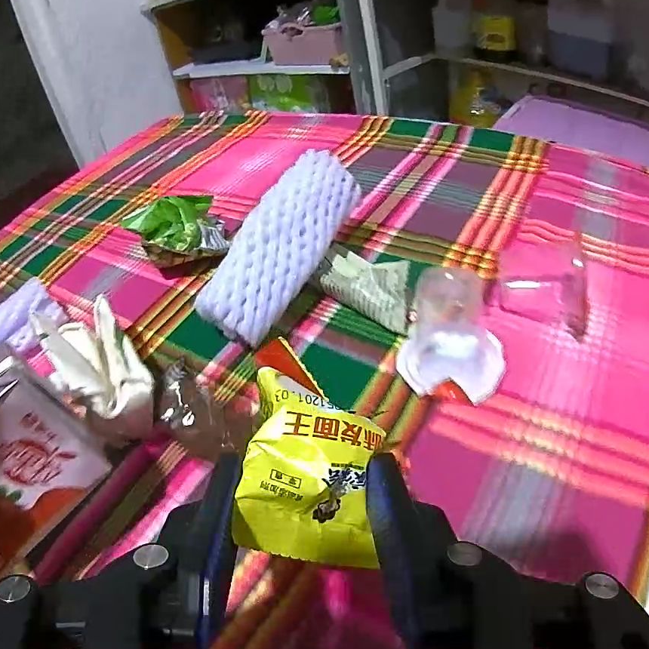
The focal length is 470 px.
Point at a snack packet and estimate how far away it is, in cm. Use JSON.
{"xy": [298, 500], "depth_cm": 10.9}
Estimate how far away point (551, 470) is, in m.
0.152
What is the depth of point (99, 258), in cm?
32.2
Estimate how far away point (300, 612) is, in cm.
13.7
